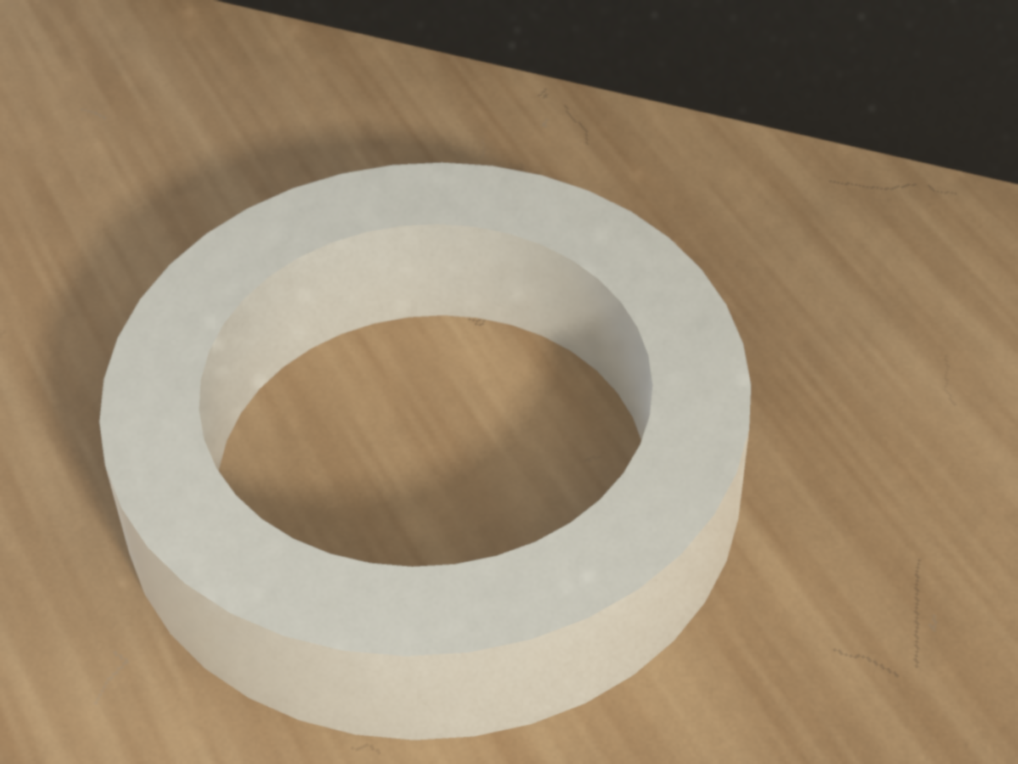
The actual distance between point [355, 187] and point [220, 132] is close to 2 inches.
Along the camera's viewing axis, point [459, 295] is 14 inches out.
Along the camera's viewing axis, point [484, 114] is 16 inches out.
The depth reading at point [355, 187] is 14 inches.
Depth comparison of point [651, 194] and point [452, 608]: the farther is point [651, 194].
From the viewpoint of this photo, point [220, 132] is 16 inches away.
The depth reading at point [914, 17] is 15 inches.
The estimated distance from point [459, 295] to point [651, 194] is 2 inches.
